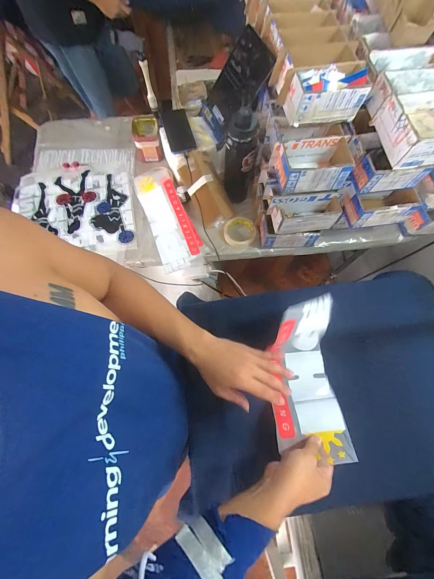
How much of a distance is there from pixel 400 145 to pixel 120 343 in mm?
678

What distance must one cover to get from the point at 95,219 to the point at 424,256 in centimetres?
104.5

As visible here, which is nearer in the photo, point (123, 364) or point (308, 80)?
point (123, 364)

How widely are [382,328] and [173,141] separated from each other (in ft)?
3.117

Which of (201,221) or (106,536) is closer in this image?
(106,536)

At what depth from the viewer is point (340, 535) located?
1.654ft

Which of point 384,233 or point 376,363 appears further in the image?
point 384,233

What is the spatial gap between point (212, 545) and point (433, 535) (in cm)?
48.0

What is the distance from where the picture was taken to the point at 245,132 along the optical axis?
582 mm

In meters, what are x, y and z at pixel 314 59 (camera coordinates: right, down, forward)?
(0.232, -0.547, 0.595)

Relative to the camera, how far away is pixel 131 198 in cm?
82.5

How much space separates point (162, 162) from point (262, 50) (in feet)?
1.371

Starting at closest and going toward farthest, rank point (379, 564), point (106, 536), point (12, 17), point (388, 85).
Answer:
point (106, 536) → point (379, 564) → point (388, 85) → point (12, 17)

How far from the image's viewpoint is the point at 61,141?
91.6 cm

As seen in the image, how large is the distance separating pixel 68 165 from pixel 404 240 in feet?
3.753

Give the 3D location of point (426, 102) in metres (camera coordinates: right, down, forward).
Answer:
(0.469, -0.418, 0.559)

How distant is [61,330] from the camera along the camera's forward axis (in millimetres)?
217

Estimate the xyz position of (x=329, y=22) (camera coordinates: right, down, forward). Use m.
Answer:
(0.282, -0.671, 0.628)

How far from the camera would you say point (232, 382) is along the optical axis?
39.4cm

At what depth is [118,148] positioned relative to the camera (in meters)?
0.906

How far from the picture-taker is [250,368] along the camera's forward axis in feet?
1.295

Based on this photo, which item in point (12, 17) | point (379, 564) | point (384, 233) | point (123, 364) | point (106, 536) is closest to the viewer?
point (106, 536)

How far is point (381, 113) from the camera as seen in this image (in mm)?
567
